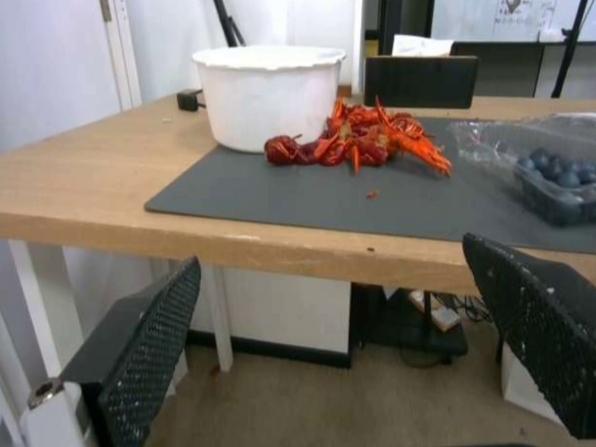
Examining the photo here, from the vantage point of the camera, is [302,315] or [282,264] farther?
[302,315]

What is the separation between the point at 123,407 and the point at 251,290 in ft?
3.580

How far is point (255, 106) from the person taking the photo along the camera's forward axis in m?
0.415

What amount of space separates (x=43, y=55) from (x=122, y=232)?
643 mm

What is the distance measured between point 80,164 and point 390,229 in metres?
0.414

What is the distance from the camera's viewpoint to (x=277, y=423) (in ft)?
3.314

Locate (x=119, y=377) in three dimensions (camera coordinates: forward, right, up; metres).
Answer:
(0.072, -0.041, -0.026)

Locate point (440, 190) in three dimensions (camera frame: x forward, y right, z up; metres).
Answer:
(0.344, 0.155, 0.027)

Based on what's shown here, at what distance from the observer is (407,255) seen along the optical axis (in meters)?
0.256

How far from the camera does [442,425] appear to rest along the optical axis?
1.000 meters

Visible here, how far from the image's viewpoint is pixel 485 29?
2164mm

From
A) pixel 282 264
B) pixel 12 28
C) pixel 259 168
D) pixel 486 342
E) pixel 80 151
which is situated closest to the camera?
pixel 282 264

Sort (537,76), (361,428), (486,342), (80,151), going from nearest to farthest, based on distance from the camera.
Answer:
(80,151)
(361,428)
(486,342)
(537,76)

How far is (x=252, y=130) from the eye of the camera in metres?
0.431

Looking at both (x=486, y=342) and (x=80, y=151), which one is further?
(x=486, y=342)

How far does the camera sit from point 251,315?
1.183 m

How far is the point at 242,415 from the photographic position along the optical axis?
40.65 inches

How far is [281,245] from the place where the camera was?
274 millimetres

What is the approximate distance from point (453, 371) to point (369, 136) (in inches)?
39.87

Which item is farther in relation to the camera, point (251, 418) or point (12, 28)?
point (251, 418)

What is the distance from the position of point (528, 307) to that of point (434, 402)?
1.143 metres

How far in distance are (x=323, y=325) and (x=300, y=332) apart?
3.68 inches

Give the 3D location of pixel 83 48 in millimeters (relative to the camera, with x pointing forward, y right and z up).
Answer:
(741, -501, 307)
